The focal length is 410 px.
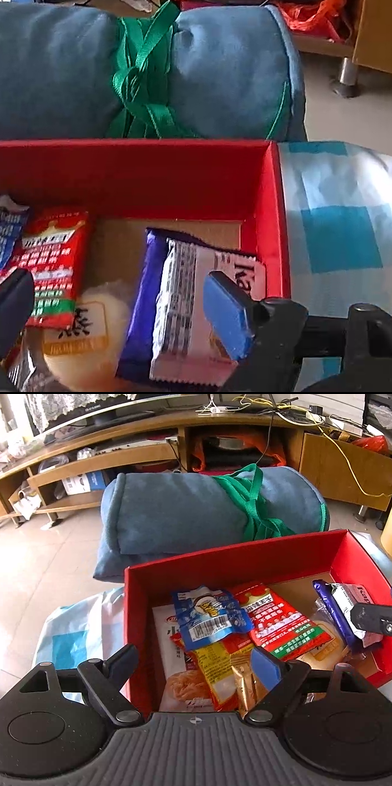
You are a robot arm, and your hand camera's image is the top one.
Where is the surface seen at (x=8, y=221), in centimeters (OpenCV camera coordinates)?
(-13.2, 1.9, 27.2)

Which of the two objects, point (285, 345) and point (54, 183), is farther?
point (54, 183)

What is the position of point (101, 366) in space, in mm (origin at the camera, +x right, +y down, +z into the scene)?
(-45, 87, 194)

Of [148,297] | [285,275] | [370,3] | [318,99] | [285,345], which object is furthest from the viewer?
[318,99]

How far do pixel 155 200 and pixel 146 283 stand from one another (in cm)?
8.2

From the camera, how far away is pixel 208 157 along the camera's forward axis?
265 millimetres

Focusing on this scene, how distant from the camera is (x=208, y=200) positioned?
29.1cm

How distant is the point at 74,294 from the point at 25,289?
10.1cm

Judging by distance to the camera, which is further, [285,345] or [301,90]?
[301,90]

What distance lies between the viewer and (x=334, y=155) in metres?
0.34

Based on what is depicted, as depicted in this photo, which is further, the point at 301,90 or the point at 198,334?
the point at 301,90

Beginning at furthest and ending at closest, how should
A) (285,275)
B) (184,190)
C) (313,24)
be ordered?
(313,24) > (184,190) > (285,275)

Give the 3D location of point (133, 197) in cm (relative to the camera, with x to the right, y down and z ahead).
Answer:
(-4.4, 0.1, 29.2)

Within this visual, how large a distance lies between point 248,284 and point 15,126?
221 mm

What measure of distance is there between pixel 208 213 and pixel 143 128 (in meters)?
0.09

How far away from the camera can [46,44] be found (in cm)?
33.9

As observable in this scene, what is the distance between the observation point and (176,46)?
1.197ft

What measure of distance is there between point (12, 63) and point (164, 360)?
272 millimetres

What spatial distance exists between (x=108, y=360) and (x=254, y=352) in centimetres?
14.3

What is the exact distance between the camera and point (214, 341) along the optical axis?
0.649ft

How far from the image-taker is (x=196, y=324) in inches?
7.89

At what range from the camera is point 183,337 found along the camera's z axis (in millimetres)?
195

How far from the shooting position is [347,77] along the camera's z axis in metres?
0.82
